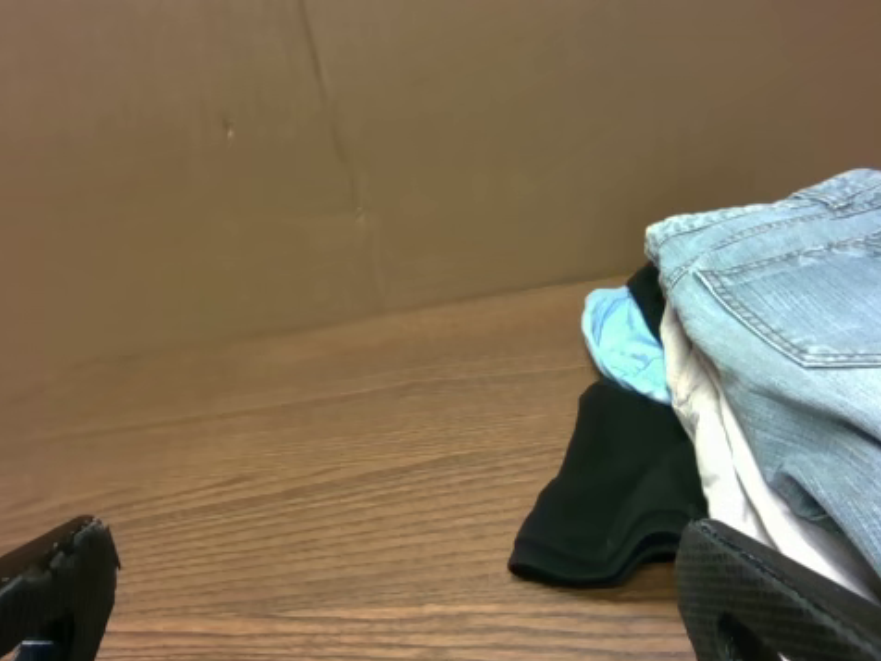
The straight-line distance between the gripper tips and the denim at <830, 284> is 34.4 cm.
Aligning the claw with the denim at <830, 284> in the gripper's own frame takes 24.1 cm right and 4.3 cm down.
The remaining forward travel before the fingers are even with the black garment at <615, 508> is 17.9 cm.
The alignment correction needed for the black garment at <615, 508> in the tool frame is 11.6 cm right and 14.6 cm down.
